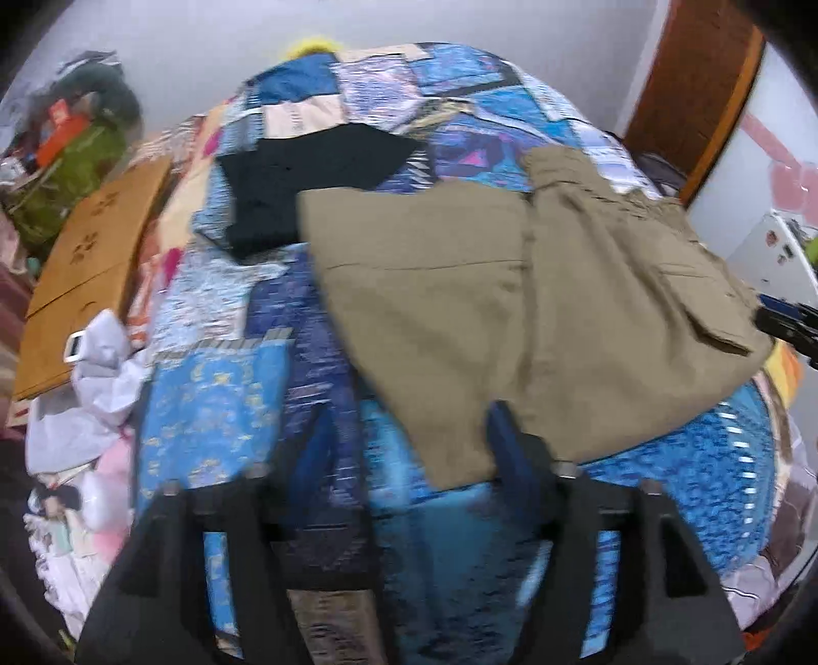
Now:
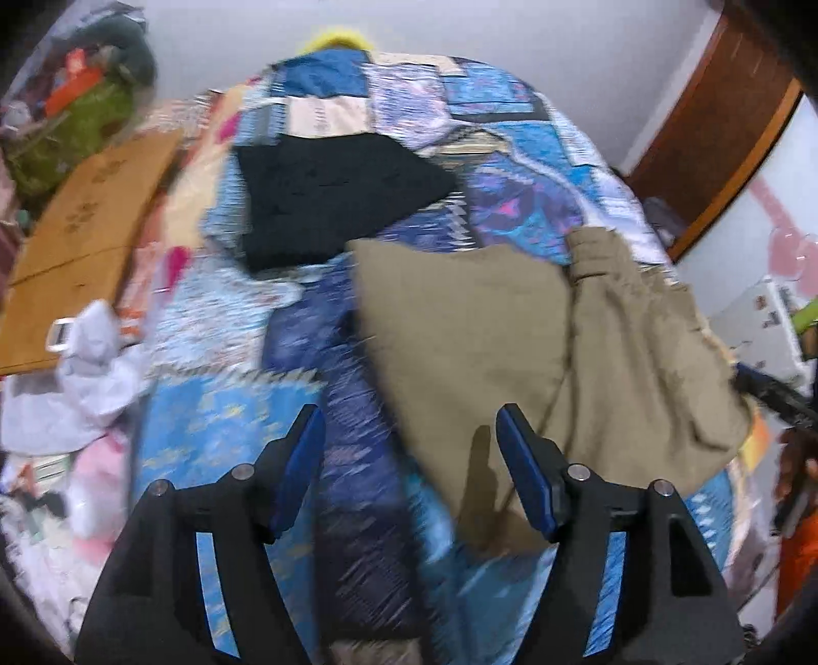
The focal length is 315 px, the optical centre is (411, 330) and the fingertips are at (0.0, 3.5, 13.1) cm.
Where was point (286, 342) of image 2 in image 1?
[266, 309]
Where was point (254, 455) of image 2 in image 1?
[239, 416]
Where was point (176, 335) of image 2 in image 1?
[173, 324]
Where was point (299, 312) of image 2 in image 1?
[278, 281]
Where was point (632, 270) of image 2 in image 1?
[597, 181]
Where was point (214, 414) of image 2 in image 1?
[204, 383]
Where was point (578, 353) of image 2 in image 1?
[534, 256]
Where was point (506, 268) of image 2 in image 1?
[459, 195]
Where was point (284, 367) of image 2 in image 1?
[264, 331]
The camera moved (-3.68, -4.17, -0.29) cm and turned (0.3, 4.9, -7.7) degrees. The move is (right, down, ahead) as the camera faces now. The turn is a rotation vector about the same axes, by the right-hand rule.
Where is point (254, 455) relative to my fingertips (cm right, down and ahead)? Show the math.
In image 1: (239, 416)
Lens distortion: large, but it has little effect on this depth
Without the rotation = (239, 416) rotated by (-0.3, -4.9, 7.7) degrees = (191, 395)
Parallax in x = 191 − 254 = -63 px
Pixels from centre = 191 − 411 = -220 px
Depth = (focal length × move right − pixels from centre × move ahead) ÷ parallax = (315 × (-3.68) − (-220) × (-0.29)) ÷ (-63) = (-1159.2 − 63.8) ÷ (-63) = -1223 ÷ (-63) = 19.4 cm
Right of the camera ≈ -11.4 cm
Down from the camera ≈ 9.0 cm
From the fingertips = (right, down, depth) − fingertips = (-11.4, 9.0, 19.4) − (0.0, 3.5, 13.1) = (-11.4, 5.5, 6.3) cm
Between the fingers? no
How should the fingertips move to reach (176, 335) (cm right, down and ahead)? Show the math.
In image 1: (173, 324)
Lens distortion: too large to triangulate
Estimated depth ≈ 22.6 cm
Right of the camera ≈ -21.2 cm
Down from the camera ≈ 0.5 cm
From the fingertips = (right, down, depth) − fingertips = (-21.2, 0.5, 22.6) − (0.0, 3.5, 13.1) = (-21.2, -3.0, 9.5) cm
Between the fingers? no
